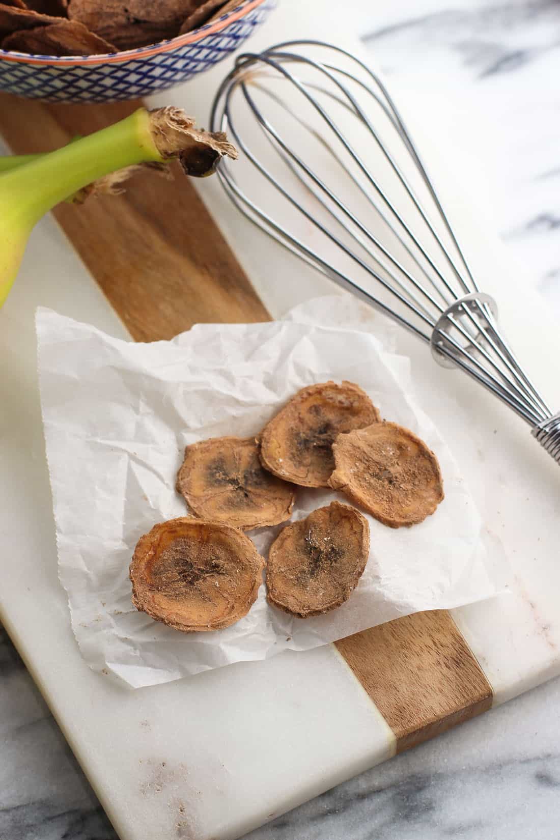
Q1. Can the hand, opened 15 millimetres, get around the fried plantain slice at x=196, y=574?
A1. No

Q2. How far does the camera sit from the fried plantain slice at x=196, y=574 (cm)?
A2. 34.0

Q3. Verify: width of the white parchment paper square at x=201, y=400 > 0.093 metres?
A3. Yes

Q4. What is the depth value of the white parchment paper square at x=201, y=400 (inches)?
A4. 14.3

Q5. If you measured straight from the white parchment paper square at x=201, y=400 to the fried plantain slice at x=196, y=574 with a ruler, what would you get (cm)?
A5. 5.4

